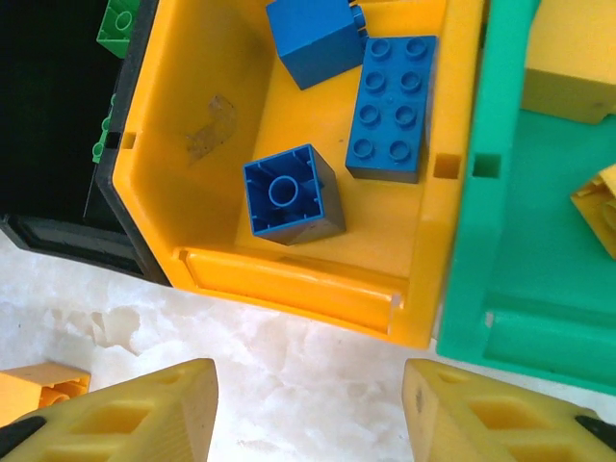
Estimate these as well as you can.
> Point to a yellow bin. It may not be in the frame, in which case answer "NOT_FOUND".
(289, 279)
> Which is nearest the camera out of the surface at (66, 98) and the surface at (516, 330)?
surface at (516, 330)
